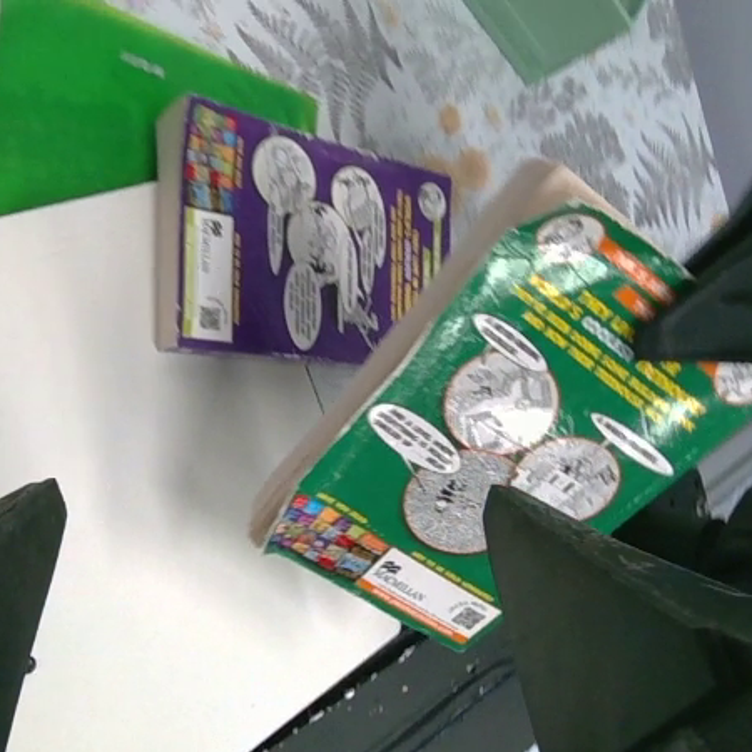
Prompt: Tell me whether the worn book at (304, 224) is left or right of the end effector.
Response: right

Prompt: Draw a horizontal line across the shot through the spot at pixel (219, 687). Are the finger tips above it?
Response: yes

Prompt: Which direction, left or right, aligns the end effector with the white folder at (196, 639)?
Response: left

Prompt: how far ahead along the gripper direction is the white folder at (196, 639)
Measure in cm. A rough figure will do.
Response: 7

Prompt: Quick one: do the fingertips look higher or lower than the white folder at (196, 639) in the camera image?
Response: higher

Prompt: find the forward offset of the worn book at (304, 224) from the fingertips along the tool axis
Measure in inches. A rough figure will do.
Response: 10

